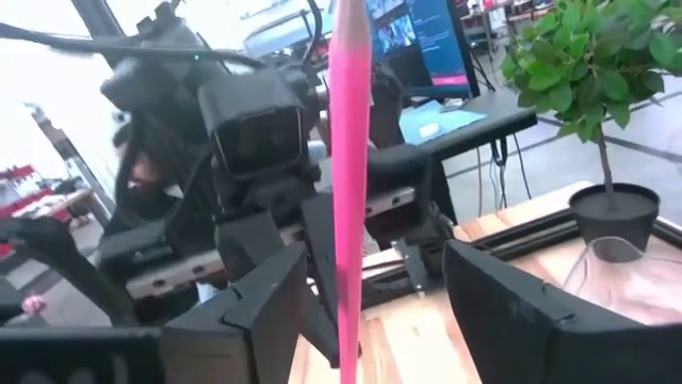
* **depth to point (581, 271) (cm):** 59.4
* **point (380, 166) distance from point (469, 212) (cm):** 223.1
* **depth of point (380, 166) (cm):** 20.3
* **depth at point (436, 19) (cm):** 82.4
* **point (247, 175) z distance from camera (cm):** 18.4
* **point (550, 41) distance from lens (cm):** 44.3
